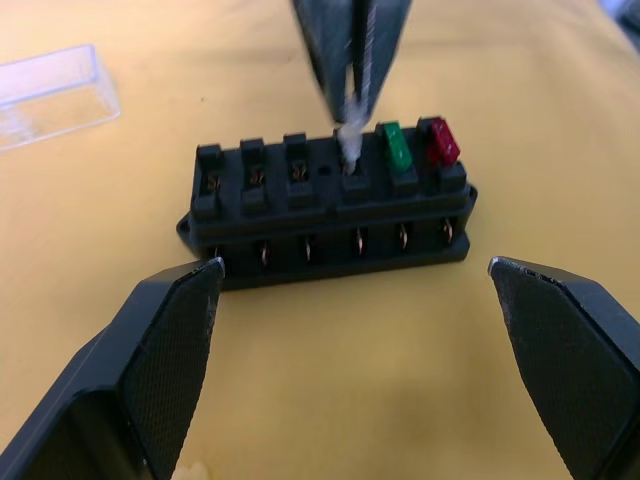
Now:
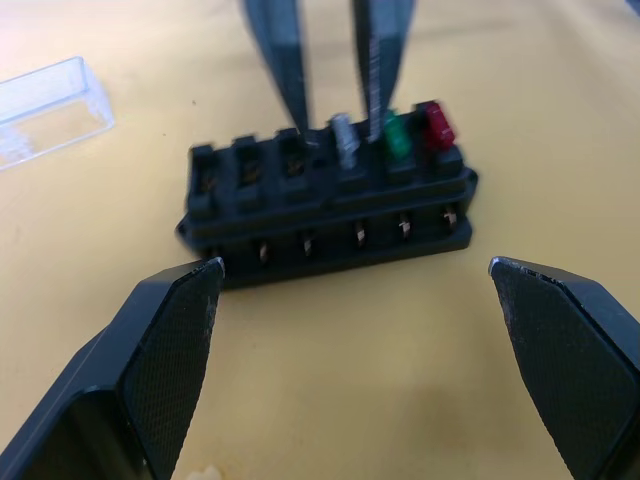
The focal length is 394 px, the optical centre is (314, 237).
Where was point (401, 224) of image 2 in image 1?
[401, 234]
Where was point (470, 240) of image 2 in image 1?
[467, 253]
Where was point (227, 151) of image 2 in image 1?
[234, 152]
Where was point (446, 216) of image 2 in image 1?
[445, 229]
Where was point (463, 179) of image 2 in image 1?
[463, 195]
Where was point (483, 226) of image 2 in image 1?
[480, 241]
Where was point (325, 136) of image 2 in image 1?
[331, 144]
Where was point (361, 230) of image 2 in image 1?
[360, 238]
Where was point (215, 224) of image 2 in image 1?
[219, 222]
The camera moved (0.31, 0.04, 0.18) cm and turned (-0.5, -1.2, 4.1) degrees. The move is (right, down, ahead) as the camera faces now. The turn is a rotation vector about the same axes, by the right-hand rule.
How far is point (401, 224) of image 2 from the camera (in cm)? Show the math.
Match in image 1: (401, 234)
Lens distortion: small
Corrected for the turn = (401, 234) rotated by (0.5, 1.2, -4.1) degrees = (409, 224)
Disparity in x = 409 - 401 = 8 px, too small to triangulate
Depth by eye ≈ 12.4 cm
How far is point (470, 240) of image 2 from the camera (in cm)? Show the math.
Match in image 1: (467, 253)
Lens distortion: small
Corrected for the turn = (467, 253) rotated by (0.5, 1.2, -4.1) degrees = (477, 238)
Disparity in x = 477 - 470 = 7 px, too small to triangulate
Depth by eye ≈ 12.9 cm
